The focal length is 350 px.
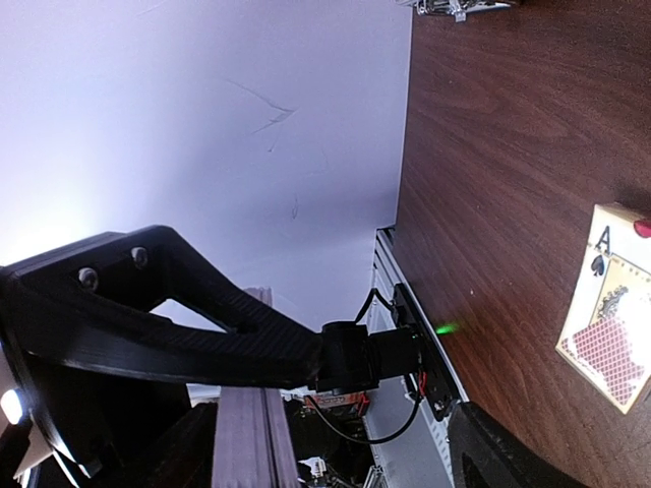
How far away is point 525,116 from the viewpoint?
0.671ft

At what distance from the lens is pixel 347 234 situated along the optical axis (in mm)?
574

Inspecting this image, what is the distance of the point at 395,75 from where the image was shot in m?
0.43

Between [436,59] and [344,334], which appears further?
[344,334]

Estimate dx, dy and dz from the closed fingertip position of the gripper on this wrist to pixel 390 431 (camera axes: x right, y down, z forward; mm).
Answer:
(117, 325, 519)

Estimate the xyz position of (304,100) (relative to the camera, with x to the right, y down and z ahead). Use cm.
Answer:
(-3.4, -18.8, 43.4)

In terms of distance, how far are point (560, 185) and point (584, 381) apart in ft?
0.41

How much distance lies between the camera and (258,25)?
0.37m

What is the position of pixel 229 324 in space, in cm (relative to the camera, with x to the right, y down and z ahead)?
(-2.7, 2.3, 8.9)

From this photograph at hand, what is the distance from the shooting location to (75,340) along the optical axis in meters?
0.06

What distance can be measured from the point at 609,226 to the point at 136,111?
508 millimetres

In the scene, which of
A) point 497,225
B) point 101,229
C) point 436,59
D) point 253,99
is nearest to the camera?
point 497,225

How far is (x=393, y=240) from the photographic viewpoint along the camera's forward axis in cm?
51.5

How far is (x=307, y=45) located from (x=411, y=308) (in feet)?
1.22

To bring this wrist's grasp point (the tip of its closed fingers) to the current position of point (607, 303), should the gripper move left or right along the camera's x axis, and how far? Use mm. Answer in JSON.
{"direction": "right", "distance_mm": 138}

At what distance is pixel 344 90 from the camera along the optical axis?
0.43 meters

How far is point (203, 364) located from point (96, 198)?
52.0 centimetres

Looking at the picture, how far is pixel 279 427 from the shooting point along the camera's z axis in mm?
62

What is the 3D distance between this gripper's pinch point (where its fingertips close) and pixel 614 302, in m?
0.14

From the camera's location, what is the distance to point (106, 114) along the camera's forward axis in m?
0.39

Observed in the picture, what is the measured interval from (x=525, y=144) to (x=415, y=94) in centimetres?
19.5

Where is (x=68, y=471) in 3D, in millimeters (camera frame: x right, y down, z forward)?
(-105, 93, 89)

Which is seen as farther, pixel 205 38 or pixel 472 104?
pixel 205 38

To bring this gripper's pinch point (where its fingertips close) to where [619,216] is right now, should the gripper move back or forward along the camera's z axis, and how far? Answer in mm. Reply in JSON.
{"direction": "forward", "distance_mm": 31}

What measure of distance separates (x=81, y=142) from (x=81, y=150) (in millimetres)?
13

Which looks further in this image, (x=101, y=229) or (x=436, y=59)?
(x=101, y=229)

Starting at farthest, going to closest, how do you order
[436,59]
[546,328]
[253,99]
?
[253,99]
[436,59]
[546,328]
